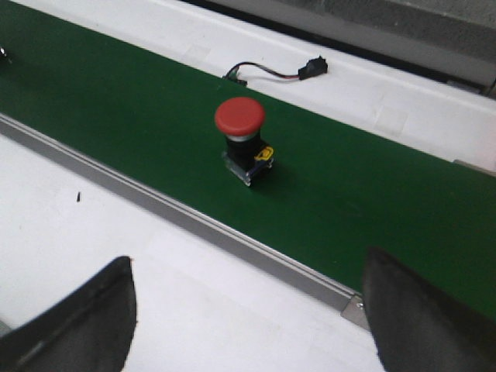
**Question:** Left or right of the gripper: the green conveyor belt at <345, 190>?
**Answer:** right

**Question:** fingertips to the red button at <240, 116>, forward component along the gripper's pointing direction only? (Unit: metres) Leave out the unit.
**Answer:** 0.190

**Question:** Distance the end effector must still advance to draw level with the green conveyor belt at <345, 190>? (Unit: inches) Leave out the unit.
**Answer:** 8.2

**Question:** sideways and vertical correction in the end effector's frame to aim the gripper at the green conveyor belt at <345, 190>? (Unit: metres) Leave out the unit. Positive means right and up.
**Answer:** 0.082, -0.056

